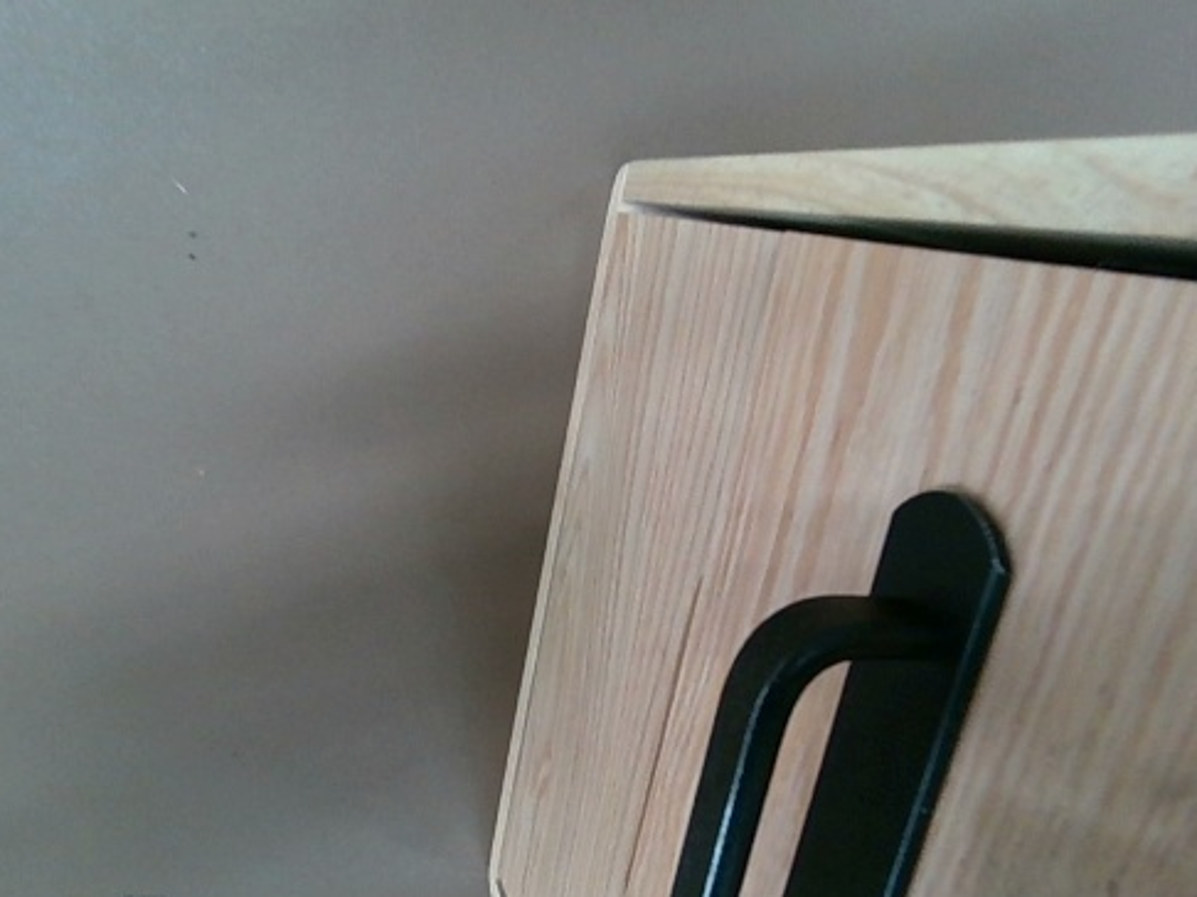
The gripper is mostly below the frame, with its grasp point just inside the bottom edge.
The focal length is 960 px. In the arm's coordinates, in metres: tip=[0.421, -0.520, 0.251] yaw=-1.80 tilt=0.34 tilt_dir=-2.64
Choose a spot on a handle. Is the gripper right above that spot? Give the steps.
Handle: pixel (804, 673)
Spot straight below the gripper: (335, 455)
Error right in the image ≈ 0.059 m
Error up in the image ≈ 0.035 m (measured parallel to the ground, though from here the point appears below the landing spot)
Image right, in the arm's axes = (cos(yaw), sin(yaw)) = (cos(-1.80), sin(-1.80)) = (-0.227, -0.974)
Image up, in the arm's axes = (-sin(yaw), cos(yaw)) = (0.974, -0.227)
Move = error right * image right + error up * image up = 0.059 * (-0.227, -0.974) + 0.035 * (0.974, -0.227) = (0.021, -0.065) m
New position = tip + move = (0.421, -0.520) + (0.021, -0.065) = (0.442, -0.585) m
Distance to move = sqrt(0.021^2 + (-0.065)^2) = 0.068 m
Lined up (within 0.02 m)? 0.068 >= 0.02, so no
